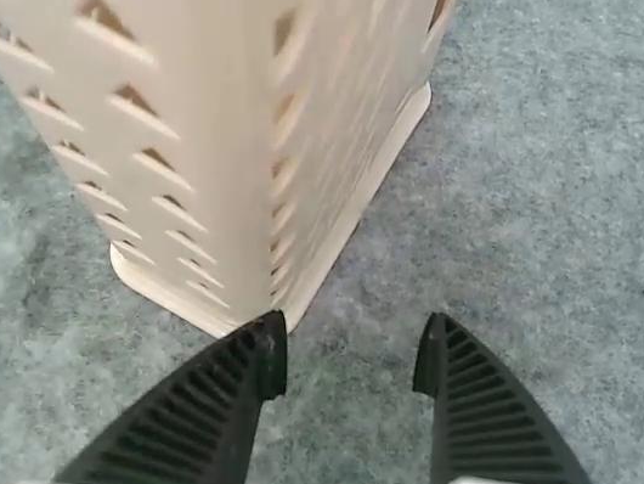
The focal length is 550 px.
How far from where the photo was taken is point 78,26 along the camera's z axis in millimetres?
76

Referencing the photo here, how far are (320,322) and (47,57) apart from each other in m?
0.111

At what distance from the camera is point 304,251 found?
0.487 feet

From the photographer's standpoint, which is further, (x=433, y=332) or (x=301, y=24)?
(x=433, y=332)

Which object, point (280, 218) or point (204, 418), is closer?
point (204, 418)

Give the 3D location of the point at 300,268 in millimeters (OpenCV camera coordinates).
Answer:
(-6, 7, 157)

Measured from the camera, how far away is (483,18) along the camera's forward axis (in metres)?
0.241

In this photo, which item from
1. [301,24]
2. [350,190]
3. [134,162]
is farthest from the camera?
[350,190]

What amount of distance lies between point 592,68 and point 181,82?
0.682ft

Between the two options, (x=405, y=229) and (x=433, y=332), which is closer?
(x=433, y=332)

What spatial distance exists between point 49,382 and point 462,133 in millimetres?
164

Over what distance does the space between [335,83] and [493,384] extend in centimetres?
6.4

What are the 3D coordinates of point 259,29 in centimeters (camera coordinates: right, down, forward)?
(-0.8, -2.7, 7.1)

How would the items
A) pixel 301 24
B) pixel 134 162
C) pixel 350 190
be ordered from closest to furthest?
1. pixel 301 24
2. pixel 134 162
3. pixel 350 190

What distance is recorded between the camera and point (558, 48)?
0.234 meters

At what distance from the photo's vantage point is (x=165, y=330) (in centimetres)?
17.0

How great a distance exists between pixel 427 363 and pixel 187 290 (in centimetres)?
7.4

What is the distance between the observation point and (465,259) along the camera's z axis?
7.31 inches

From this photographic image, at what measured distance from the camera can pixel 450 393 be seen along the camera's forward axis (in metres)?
0.103

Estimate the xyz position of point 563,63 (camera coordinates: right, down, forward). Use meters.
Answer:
(0.100, -0.074, 0.230)

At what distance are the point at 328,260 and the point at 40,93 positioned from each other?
0.099 m

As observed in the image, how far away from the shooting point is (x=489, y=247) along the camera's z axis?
188 mm

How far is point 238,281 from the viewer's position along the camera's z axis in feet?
0.440
